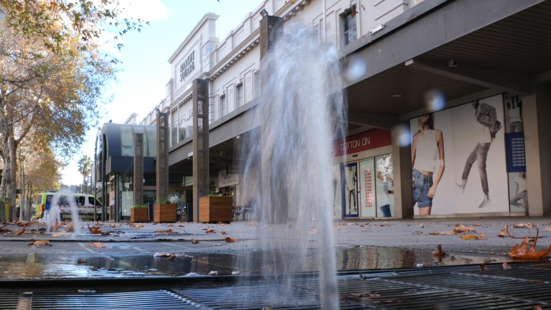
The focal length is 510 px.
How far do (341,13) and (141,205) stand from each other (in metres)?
16.3

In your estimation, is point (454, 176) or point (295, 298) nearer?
point (295, 298)

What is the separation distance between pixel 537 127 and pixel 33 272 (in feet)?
48.1

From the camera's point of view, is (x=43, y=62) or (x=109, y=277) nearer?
(x=109, y=277)

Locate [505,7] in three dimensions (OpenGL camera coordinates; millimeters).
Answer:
(4667, 2996, -10297)

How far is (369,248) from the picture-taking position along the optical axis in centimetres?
535

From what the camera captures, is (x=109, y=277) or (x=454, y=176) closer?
(x=109, y=277)

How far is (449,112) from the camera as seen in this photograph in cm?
1827

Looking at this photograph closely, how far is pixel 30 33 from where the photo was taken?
20812 millimetres

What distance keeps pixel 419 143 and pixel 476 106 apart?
312cm

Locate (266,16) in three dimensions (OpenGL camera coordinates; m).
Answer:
(-0.29, 4.32, -15.78)

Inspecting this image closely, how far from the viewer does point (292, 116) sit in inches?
100

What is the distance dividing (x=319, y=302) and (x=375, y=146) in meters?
20.5

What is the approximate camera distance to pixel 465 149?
1742 centimetres

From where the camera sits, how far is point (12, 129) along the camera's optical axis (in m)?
28.1

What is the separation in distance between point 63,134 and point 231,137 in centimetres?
1060

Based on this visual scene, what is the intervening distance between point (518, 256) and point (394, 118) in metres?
17.5

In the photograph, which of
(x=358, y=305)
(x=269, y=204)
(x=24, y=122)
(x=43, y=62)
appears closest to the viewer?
(x=358, y=305)

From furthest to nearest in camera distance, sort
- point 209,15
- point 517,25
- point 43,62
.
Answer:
point 209,15, point 43,62, point 517,25

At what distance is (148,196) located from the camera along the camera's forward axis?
42625 mm

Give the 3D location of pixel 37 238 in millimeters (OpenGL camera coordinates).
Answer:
(-3516, -1236, -7477)

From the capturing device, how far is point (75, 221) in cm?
1267

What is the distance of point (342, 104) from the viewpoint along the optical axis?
8.45ft
